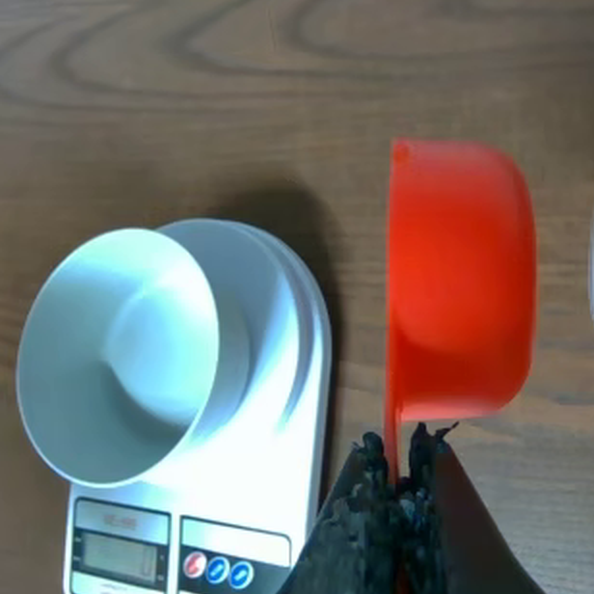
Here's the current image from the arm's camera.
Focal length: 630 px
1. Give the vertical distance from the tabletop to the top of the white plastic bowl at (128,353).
Its top is 8.4cm up.
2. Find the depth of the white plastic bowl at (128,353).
34.0cm or so.
